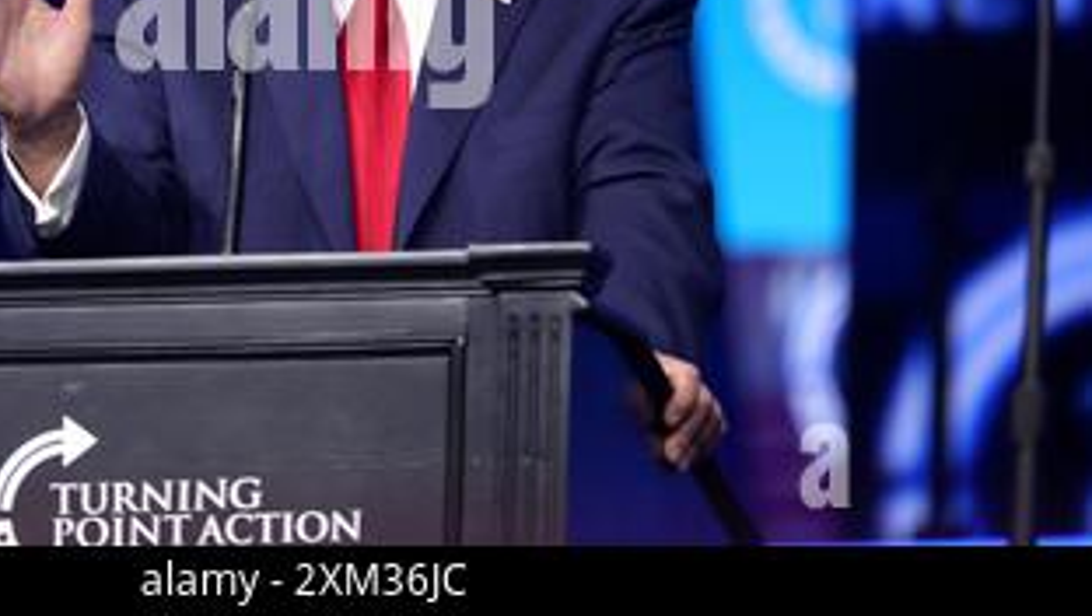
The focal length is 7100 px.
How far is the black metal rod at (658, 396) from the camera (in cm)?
808.6
